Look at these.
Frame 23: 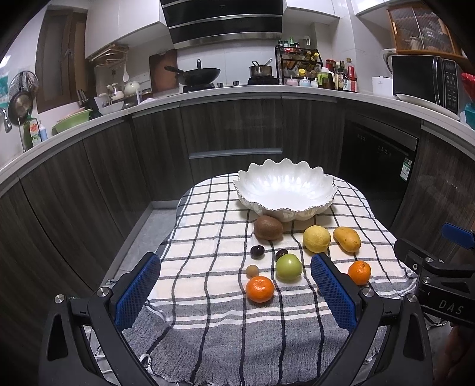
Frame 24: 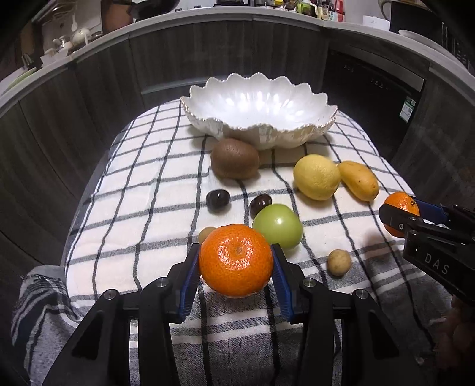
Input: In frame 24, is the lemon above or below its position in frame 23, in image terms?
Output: above
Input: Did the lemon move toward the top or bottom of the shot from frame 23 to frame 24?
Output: top
